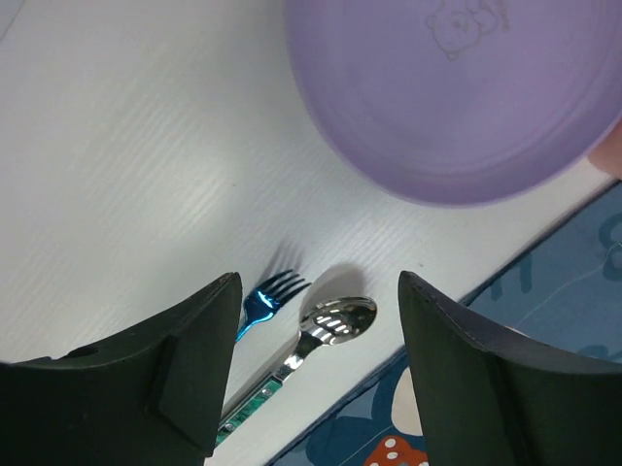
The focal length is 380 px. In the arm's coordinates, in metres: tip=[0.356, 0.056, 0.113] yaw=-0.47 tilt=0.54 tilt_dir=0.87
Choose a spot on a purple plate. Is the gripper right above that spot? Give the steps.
Purple plate: at (457, 97)
Where the gripper would land: (298, 211)
Error right in the picture ≈ 0.094 m
Error up in the picture ≈ 0.068 m
Picture right, in the arm's axes = (cos(yaw), sin(yaw)) = (cos(-0.47), sin(-0.47)) = (0.892, -0.453)
Picture up, in the arm's axes = (-sin(yaw), cos(yaw)) = (0.453, 0.892)
Move = error right × picture right + error up × picture up = 0.094 × (0.892, -0.453) + 0.068 × (0.453, 0.892) = (0.115, 0.018) m
Goal = tip + move = (0.356, 0.056) + (0.115, 0.018) = (0.471, 0.074) m
Length of the move = √(0.115² + 0.018²) = 0.116 m
Lined up (within 0.02 m)? 0.116 ≥ 0.02, so no
